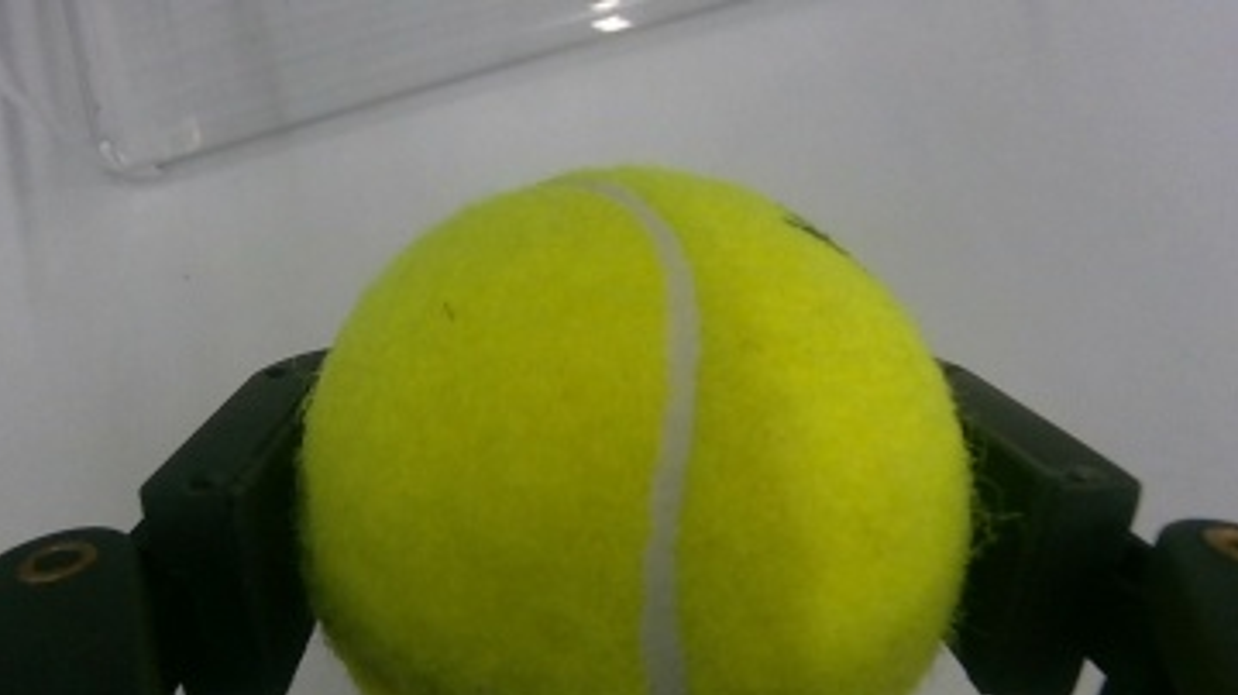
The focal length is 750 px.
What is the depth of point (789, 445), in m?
0.061
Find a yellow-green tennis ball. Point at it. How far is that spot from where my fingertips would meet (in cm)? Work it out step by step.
Where the fingertips would meet: pixel (608, 456), depth ≈ 11.2 cm
Yellow-green tennis ball: pixel (637, 483), depth ≈ 6.0 cm
Forward = object depth − fingertip depth = 6.0 − 11.2 = -5.2 cm
Right of the fingertips ≈ -0.2 cm
Down from the fingertips ≈ -0.1 cm
Total distance = √(forward² + right² + down²) = √((-5.2)² + (-0.2)² + (-0.1)²) = 5.2 cm
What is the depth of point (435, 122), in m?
0.193
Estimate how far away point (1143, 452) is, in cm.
17.0
